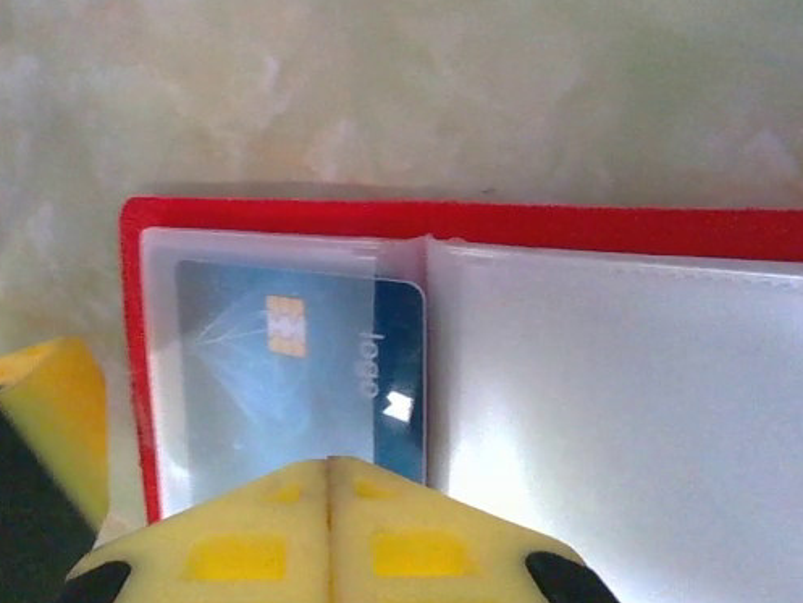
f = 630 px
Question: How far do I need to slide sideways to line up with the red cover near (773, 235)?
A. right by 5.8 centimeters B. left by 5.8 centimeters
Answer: A

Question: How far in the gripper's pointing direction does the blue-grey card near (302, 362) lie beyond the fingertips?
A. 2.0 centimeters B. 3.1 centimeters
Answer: B

